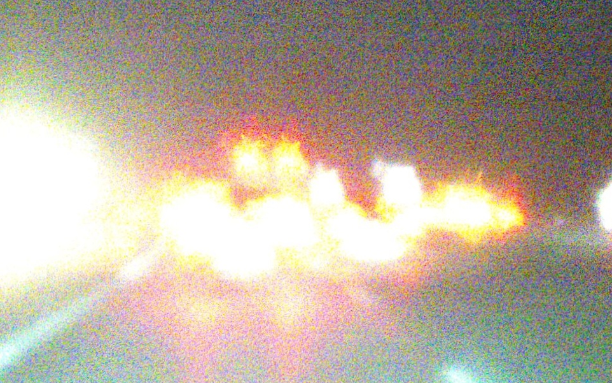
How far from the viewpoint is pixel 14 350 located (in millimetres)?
20773

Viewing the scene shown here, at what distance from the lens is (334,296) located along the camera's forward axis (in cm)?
3143

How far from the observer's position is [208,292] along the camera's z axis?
31.4 meters

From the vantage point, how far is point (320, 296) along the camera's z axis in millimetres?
31462

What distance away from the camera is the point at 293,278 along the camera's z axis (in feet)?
102

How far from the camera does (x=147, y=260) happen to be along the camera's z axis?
31239 millimetres

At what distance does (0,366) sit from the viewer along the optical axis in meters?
19.9

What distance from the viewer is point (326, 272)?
31.4m

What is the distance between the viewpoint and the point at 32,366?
20.0 metres

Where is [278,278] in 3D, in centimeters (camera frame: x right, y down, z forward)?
(-39, 124, 3119)

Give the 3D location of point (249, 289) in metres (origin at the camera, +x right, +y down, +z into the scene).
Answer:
(-0.81, 1.40, 31.18)
